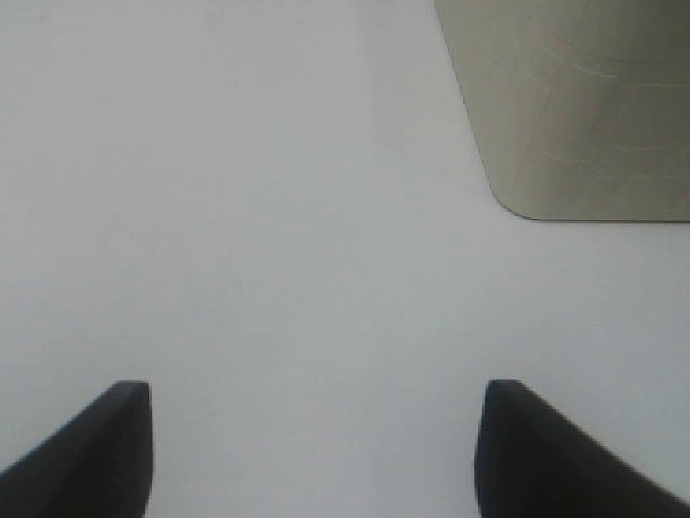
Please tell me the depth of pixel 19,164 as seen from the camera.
About 46.4 cm.
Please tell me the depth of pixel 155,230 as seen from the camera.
About 43.9 cm.
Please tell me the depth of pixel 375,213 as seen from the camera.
About 46.8 cm.
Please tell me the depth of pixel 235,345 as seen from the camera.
About 39.0 cm.
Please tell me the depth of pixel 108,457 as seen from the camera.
About 9.5 cm.
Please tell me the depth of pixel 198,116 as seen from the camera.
About 51.4 cm.
